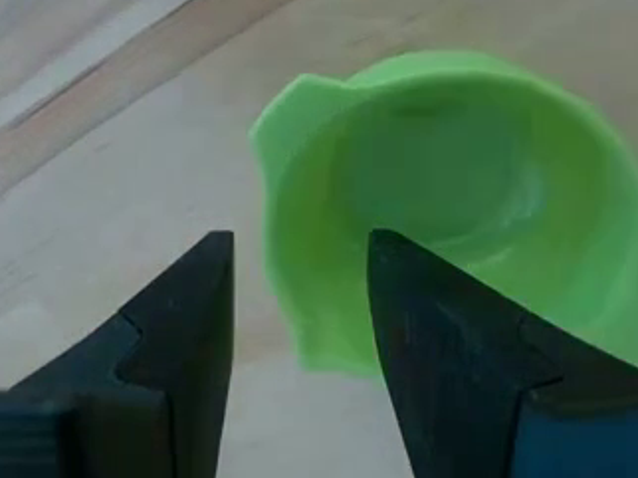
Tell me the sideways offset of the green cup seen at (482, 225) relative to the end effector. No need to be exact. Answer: 4 cm right
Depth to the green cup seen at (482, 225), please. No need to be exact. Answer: 14 cm
